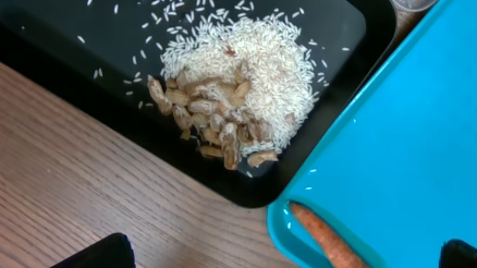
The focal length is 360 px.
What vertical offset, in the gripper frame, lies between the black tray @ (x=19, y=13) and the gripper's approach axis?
34 mm up

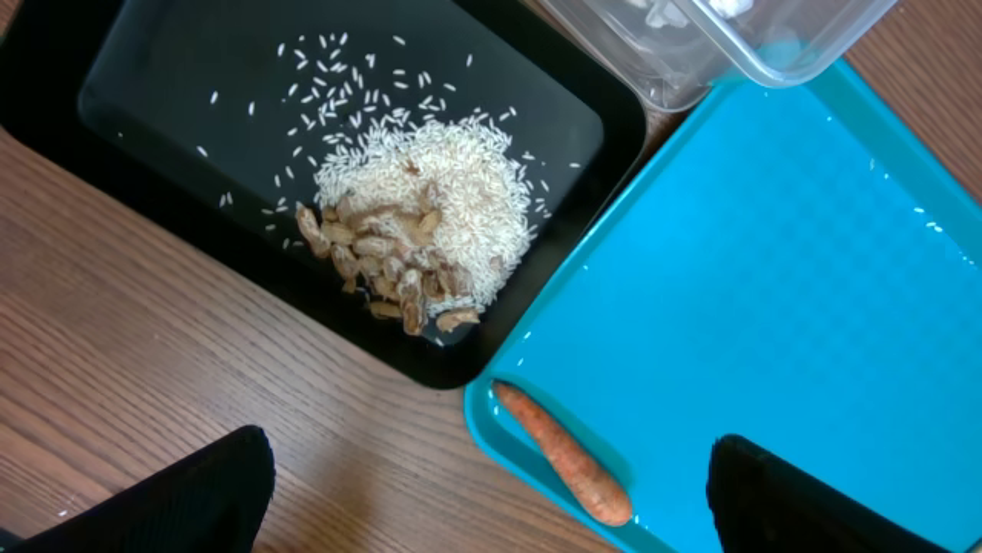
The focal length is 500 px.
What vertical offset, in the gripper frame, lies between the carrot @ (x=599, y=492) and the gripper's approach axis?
181 mm down

